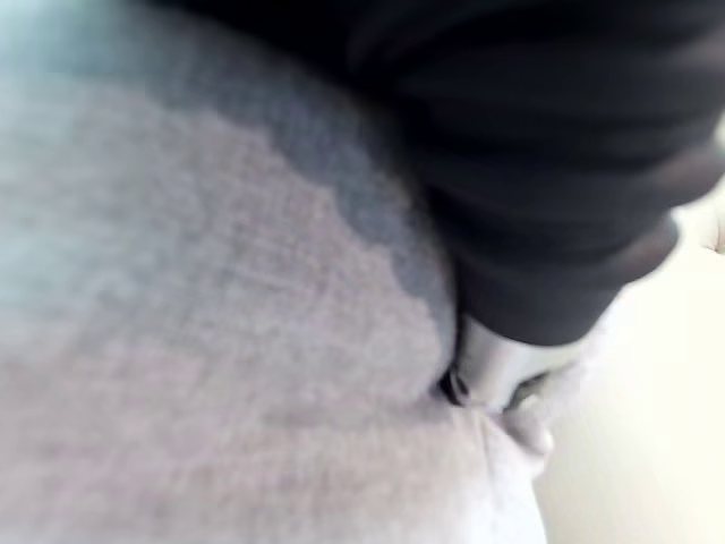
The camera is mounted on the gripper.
Operator: What distance separates the grey cloth at <227, 340> from the camera? Report lengths in cm.
Robot: It's roughly 4.8 cm from the lens.
Operator: What distance separates the spot at pixel <203, 252> from the camera? Report lengths in cm.
Robot: It's roughly 4.7 cm from the lens.
Operator: What distance separates the spot at pixel <242, 129> from the camera? Report lengths in cm.
Robot: It's roughly 5.1 cm from the lens.
Operator: What distance separates the spot at pixel <468, 379> from the camera? Report lengths in cm.
Robot: It's roughly 7.6 cm from the lens.
Operator: What distance separates the spot at pixel <334, 330> from the camera? Report lengths in cm.
Robot: It's roughly 5.6 cm from the lens.
Operator: What distance separates the spot at pixel <282, 527> from the camera? Report lengths in cm.
Robot: It's roughly 4.9 cm from the lens.
